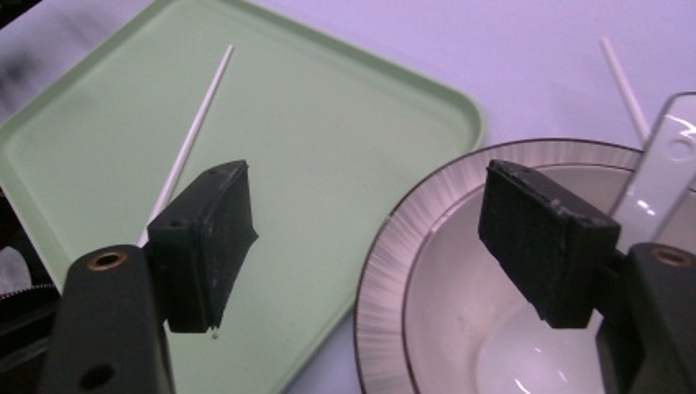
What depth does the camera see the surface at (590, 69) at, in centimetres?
22.9 cm
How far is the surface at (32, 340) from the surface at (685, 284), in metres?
0.326 m
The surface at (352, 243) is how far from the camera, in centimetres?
20.8 cm
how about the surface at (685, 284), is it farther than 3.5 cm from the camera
Yes
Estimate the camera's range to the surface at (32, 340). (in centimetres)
23.3 cm
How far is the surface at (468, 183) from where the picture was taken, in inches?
7.5 in
